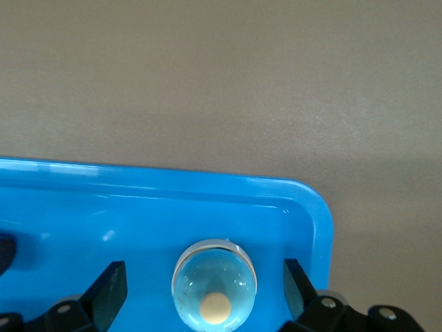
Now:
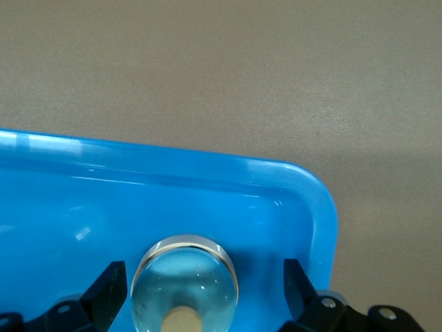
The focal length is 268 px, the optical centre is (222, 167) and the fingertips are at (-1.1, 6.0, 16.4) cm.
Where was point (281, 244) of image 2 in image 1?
[288, 242]
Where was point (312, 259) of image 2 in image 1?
[314, 254]
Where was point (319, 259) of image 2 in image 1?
[320, 254]
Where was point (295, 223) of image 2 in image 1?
[299, 226]
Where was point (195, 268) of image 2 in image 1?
[222, 264]
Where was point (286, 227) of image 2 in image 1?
[292, 230]
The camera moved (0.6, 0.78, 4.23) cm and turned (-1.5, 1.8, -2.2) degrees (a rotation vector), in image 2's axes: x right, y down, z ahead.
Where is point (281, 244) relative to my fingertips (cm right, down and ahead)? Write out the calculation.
Same point in image 1: (288, 242)
Lens distortion: small
Without the rotation = (288, 242) rotated by (1.5, -1.8, 2.2) degrees = (276, 236)
Parallax in y = 236 − 244 = -8 px, too small to triangulate
Depth by eye ≈ 16.7 cm
Right of the camera = (x − centre x) × depth ÷ focal length = (281 − 222) × 16.7 ÷ 268 = 3.7 cm
Down from the camera = (y − centre y) × depth ÷ focal length = (244 − 167) × 16.7 ÷ 268 = 4.8 cm
From the fingertips = (right, down, depth) − fingertips = (3.7, 4.8, 16.7) − (-1.1, 6.0, 16.4) = (4.8, -1.2, 0.3) cm
Between the fingers? maybe
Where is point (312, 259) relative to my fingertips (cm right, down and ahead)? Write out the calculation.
Same point in image 1: (314, 254)
Lens distortion: small, but there's too little parallax to triangulate reliably
Depth by eye ≈ 14.4 cm
Right of the camera = (x − centre x) × depth ÷ focal length = (312 − 222) × 14.4 ÷ 268 = 4.8 cm
Down from the camera = (y − centre y) × depth ÷ focal length = (259 − 167) × 14.4 ÷ 268 = 4.9 cm
From the fingertips = (right, down, depth) − fingertips = (4.8, 4.9, 14.4) − (-1.1, 6.0, 16.4) = (5.9, -1.1, -2.0) cm
Between the fingers? no
